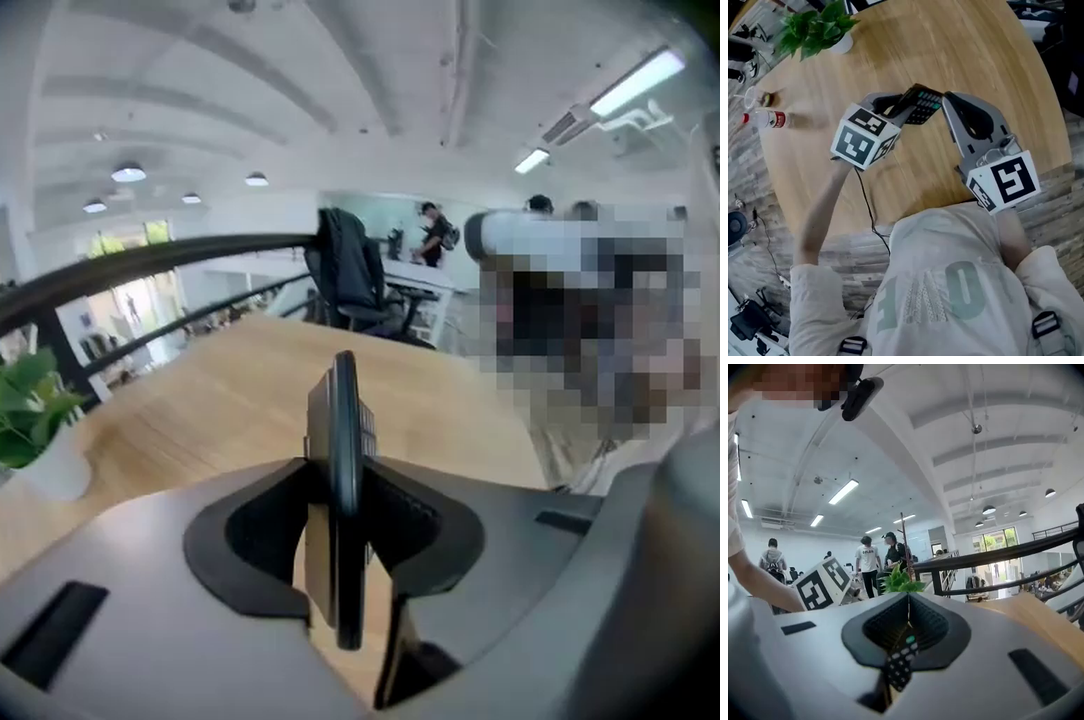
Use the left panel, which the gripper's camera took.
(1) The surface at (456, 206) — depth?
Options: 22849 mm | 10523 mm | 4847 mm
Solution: 4847 mm
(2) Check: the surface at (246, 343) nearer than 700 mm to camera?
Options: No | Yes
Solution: Yes
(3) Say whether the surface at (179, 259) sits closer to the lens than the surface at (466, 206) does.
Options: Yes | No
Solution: Yes
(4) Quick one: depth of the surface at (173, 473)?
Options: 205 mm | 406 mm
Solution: 205 mm
